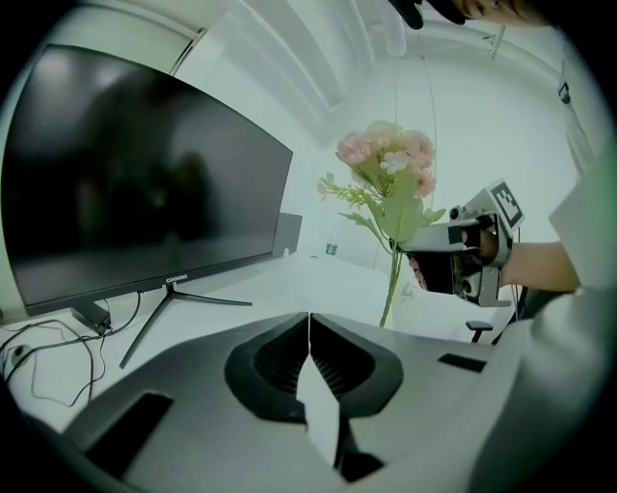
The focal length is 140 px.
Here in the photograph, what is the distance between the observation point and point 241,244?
1.191ft

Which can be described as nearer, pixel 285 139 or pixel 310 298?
pixel 310 298

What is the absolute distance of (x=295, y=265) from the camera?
737 millimetres

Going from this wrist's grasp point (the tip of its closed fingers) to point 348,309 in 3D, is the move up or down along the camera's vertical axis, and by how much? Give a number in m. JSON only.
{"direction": "down", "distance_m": 0.155}

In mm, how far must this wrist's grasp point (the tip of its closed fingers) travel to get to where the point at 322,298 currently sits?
399

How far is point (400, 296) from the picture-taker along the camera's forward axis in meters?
0.905

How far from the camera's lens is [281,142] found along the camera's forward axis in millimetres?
358

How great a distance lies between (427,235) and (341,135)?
117.2 cm

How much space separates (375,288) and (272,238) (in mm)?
517

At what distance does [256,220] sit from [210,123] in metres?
0.255

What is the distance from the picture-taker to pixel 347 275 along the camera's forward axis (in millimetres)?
735

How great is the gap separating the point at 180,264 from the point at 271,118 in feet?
2.230

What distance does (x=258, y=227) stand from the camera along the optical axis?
0.402m

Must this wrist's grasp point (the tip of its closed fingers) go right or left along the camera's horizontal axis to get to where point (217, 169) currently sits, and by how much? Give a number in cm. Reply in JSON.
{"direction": "left", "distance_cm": 18.5}

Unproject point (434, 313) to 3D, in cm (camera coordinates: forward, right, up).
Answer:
(79.4, 90.1, -49.2)

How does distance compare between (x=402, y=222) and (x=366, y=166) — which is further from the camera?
(x=366, y=166)

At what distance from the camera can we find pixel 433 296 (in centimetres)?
80.1

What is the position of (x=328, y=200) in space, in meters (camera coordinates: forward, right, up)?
(1.066, 0.148, 0.336)

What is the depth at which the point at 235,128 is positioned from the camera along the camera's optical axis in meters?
0.231

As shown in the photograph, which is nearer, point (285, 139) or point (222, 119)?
point (222, 119)

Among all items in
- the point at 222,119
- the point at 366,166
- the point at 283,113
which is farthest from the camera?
the point at 283,113

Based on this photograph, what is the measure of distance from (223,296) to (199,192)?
0.956ft

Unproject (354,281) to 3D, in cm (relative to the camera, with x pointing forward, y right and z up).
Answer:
(67.7, 22.2, -17.8)

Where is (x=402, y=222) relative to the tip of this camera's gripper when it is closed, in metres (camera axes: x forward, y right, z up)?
(0.019, 0.085, 0.076)

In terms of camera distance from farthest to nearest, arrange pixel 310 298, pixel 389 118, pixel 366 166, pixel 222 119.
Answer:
pixel 389 118, pixel 310 298, pixel 222 119, pixel 366 166

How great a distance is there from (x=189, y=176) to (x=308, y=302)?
0.443 m

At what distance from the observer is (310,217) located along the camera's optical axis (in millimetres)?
1028
